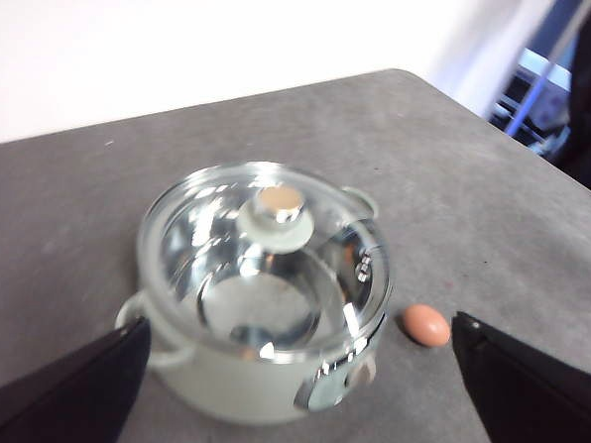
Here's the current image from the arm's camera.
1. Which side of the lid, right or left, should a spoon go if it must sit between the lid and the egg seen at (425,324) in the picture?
right
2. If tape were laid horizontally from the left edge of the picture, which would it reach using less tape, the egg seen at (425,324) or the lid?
the lid
